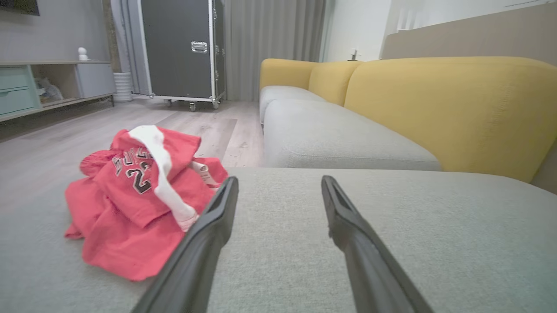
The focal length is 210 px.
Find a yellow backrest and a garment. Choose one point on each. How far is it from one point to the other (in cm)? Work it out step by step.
Yellow backrest: pixel (471, 105), depth ≈ 65.2 cm
Garment: pixel (134, 205), depth ≈ 21.5 cm
Gap in the image plane ≈ 79.2 cm
Depth gap = 65.2 − 21.5 = 43.7 cm
Total distance = √(gap in the image plane² + depth gap²) = √(79.2² + 43.7²) = 90.5 cm
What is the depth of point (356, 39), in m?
2.11
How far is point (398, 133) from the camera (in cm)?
89.6
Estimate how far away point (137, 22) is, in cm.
283.3
